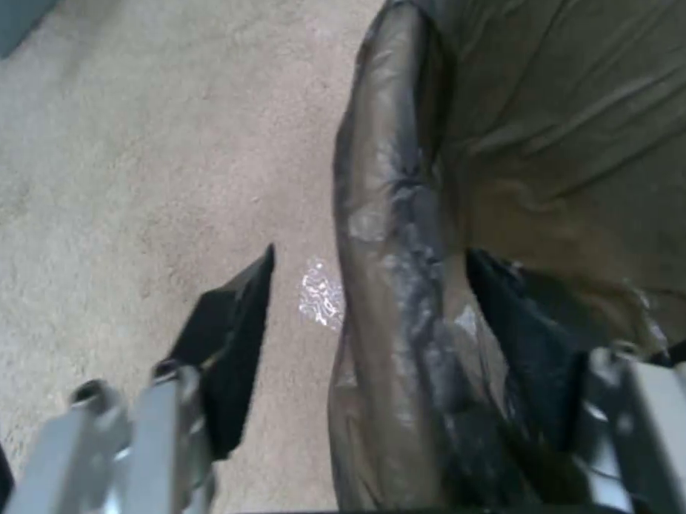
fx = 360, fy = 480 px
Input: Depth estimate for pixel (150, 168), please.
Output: 0.379 metres.
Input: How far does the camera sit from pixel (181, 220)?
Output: 0.364 metres.
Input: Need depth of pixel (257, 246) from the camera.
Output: 0.364 metres.
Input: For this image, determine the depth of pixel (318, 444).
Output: 0.313 metres.
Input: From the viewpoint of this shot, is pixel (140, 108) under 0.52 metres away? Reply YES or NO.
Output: YES.
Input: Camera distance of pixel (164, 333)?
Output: 0.328 metres.
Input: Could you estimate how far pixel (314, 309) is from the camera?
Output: 0.349 metres.
